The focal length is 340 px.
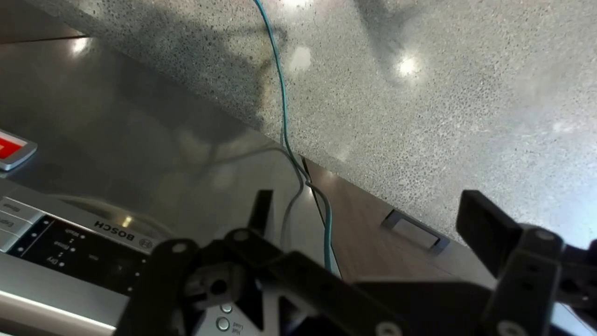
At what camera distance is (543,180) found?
116.7 centimetres

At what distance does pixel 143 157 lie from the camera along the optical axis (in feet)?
1.59

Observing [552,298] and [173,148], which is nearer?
[552,298]

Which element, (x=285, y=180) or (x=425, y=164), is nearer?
(x=285, y=180)

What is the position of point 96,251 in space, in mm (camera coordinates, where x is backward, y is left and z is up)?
(-280, 167, -68)

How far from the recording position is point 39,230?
0.876 ft

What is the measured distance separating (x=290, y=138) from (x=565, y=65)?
33.28 inches

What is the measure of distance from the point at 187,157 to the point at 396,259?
18.16 inches

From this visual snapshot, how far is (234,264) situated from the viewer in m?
0.11

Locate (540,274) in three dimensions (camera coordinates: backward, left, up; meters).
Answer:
(-0.088, -0.062, -0.027)

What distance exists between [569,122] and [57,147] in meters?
1.34

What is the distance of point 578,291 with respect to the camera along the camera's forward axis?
0.11m

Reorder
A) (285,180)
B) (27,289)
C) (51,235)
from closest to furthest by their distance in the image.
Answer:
(27,289) < (51,235) < (285,180)

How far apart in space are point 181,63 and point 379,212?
67.5 cm

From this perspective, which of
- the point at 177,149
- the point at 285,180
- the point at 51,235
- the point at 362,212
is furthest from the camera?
the point at 362,212

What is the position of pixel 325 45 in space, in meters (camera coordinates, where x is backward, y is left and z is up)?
(-0.943, -0.066, 0.340)

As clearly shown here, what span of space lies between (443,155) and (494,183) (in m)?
0.22

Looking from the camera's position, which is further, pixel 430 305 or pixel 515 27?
pixel 515 27

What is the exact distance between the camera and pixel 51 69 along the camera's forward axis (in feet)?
1.83

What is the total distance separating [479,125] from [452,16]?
1.125 ft

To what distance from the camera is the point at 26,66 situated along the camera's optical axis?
0.52m

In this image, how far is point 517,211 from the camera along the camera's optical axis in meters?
1.21

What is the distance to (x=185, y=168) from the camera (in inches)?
20.76
